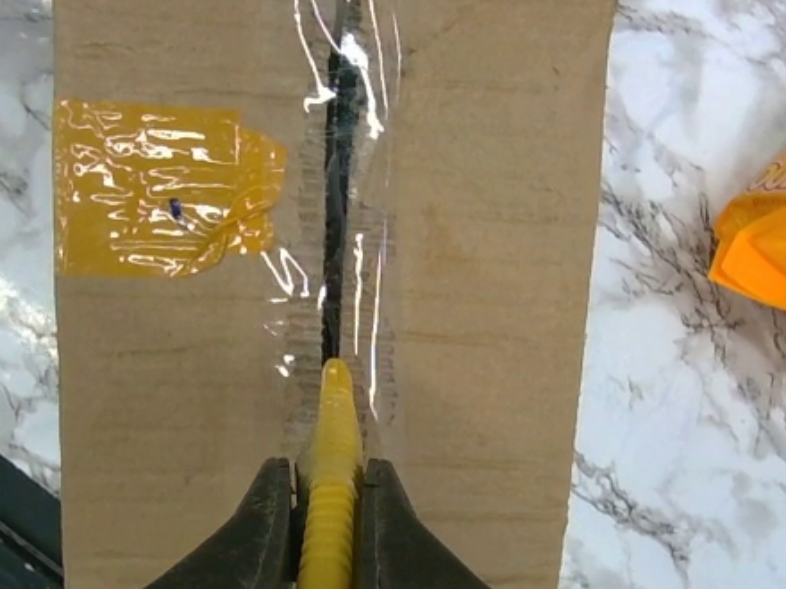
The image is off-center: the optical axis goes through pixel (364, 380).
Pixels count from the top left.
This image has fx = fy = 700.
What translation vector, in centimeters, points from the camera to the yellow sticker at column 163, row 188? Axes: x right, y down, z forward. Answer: [-5.6, -5.3, 19.4]
